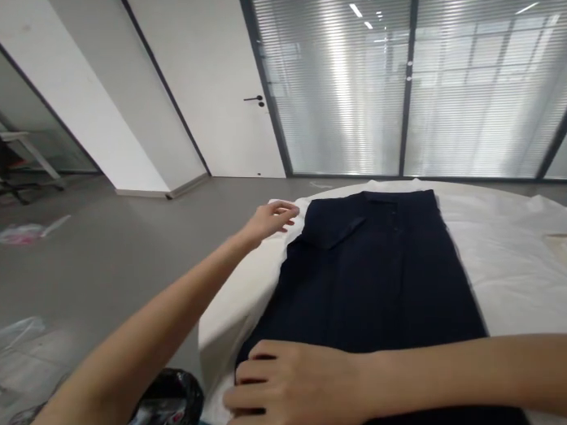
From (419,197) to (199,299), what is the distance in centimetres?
55.7

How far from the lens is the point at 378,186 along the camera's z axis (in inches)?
28.50

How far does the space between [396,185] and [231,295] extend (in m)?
0.56

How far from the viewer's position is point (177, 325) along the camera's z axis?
333 millimetres

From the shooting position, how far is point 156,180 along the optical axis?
2649 millimetres

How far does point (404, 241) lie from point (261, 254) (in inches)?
11.40

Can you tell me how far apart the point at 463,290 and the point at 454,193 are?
36.7cm

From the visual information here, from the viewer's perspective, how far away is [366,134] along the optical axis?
508.0cm

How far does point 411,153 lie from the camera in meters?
3.38

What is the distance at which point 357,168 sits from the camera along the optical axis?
4.90 meters

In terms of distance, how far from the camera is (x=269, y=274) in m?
0.50

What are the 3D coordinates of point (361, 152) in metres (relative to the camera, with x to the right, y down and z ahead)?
(1.555, -1.605, 4.870)

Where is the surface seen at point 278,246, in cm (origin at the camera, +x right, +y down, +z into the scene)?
(-0.7, 9.4, 56.4)

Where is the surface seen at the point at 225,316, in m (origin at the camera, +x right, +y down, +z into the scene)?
(-0.084, 0.210, 0.442)

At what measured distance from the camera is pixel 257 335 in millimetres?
401

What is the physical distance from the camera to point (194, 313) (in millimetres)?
352
